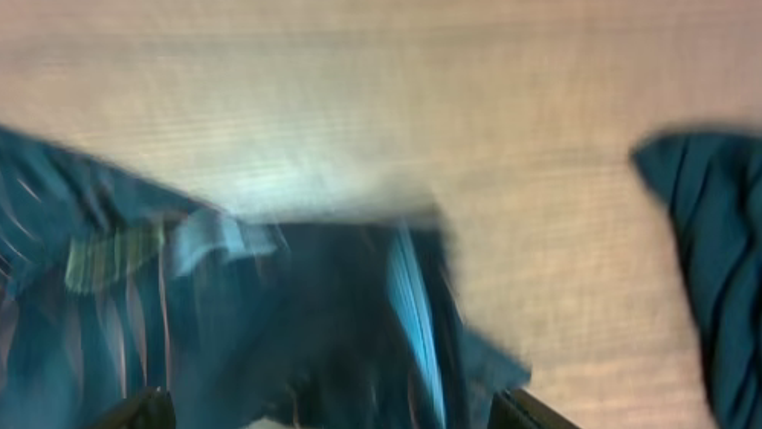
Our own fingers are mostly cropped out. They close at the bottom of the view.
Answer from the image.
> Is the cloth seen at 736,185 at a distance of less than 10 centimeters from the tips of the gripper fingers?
no
